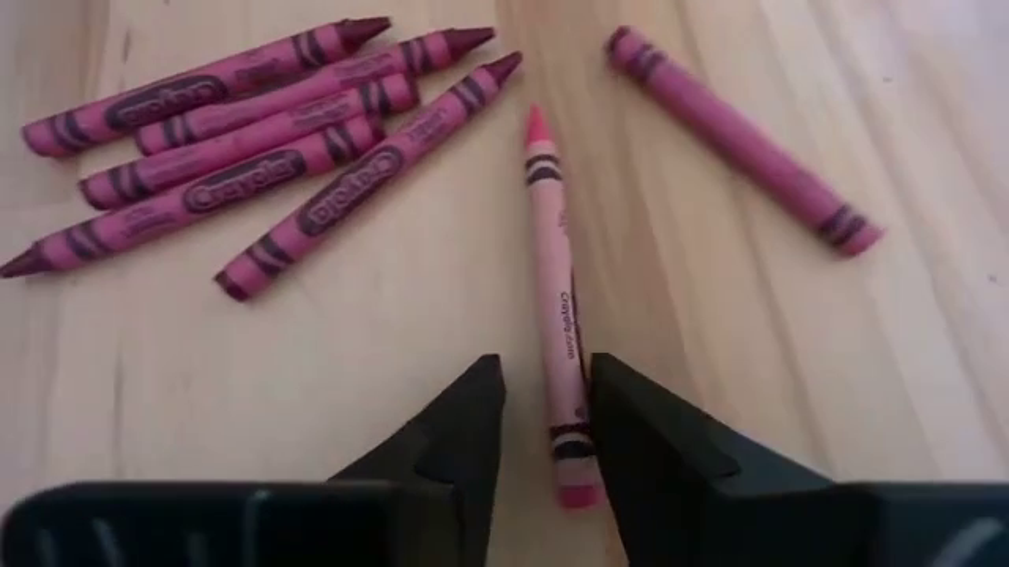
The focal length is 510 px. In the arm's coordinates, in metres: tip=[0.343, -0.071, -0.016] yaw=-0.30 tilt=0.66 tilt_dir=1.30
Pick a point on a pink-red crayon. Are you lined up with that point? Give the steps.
Pink-red crayon: at (555, 300)
Spot straight below the gripper: (551, 373)
Gap right in the picture ≈ 0.000 m
Gap up in the picture ≈ 0.013 m
Picture right, in the arm's axes = (cos(yaw), sin(yaw)) = (cos(-0.30), sin(-0.30)) = (0.955, -0.296)
Picture up, in the arm's axes = (-sin(yaw), cos(yaw)) = (0.296, 0.955)
Move = gap right × picture right + gap up × picture up = 0.000 × (0.955, -0.296) + 0.013 × (0.296, 0.955) = (0.004, 0.012) m
New position = tip + move = (0.343, -0.071) + (0.004, 0.012) = (0.347, -0.059) m
Distance to move = √(0.004² + 0.012²) = 0.013 m
Lined up (within 0.02 m)? 0.013 < 0.02, so yes
